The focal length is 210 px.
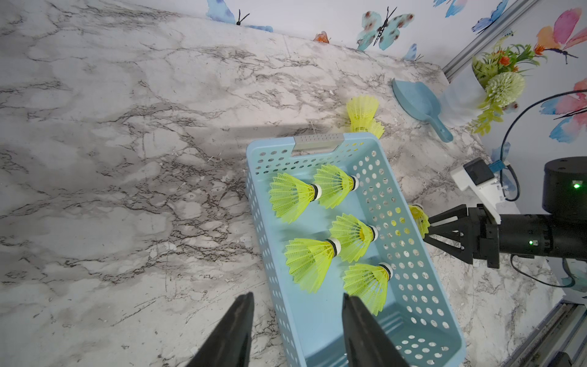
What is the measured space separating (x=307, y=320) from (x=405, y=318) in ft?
0.515

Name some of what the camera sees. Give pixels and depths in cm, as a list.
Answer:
- light blue storage box (318, 318): 27.6 cm

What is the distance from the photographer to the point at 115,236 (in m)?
0.229

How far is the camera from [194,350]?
8.68 inches

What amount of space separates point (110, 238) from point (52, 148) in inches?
4.72

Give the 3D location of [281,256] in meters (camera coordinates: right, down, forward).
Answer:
(-0.020, 0.090, 0.284)

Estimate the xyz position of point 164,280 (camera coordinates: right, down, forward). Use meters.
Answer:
(-0.149, 0.099, 0.231)

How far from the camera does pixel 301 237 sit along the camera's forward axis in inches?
12.03

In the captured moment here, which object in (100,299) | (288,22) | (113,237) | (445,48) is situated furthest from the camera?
(445,48)

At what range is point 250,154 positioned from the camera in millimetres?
233

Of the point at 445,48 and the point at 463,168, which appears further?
the point at 445,48

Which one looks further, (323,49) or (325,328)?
(323,49)

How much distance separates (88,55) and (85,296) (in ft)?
0.963

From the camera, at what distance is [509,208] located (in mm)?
557

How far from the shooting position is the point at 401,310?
313 millimetres

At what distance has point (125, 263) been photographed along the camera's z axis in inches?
8.81

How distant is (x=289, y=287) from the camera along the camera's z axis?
10.83 inches

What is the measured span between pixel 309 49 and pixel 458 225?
17.42 inches
